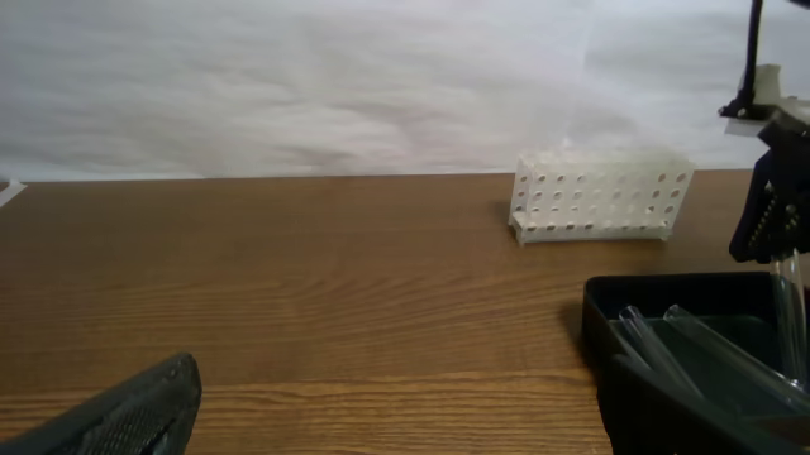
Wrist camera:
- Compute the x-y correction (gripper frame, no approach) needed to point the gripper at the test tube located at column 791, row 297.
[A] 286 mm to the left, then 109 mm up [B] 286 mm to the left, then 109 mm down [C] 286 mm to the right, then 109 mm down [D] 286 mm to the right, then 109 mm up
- [C] 286 mm to the right, then 109 mm down
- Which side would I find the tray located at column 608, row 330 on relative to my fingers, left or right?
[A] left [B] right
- [B] right
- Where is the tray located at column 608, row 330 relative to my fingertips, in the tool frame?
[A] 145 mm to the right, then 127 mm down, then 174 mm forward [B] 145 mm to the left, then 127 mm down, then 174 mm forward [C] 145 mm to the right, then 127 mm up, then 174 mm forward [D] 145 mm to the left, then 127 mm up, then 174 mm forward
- [A] 145 mm to the right, then 127 mm down, then 174 mm forward
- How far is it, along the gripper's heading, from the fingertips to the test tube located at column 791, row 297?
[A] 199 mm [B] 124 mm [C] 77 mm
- [A] 199 mm
